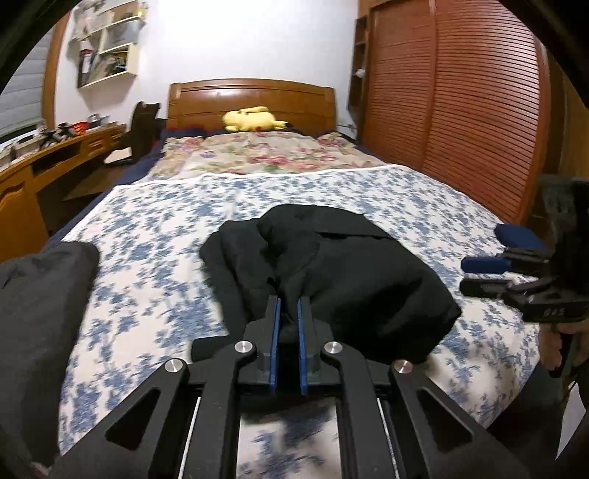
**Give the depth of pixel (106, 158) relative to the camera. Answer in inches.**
42.2

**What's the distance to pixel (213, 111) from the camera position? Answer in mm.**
1472

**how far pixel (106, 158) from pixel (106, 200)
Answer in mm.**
967

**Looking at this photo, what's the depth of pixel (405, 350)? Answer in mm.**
179

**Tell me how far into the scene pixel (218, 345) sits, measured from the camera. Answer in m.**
0.204

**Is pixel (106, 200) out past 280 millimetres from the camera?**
yes

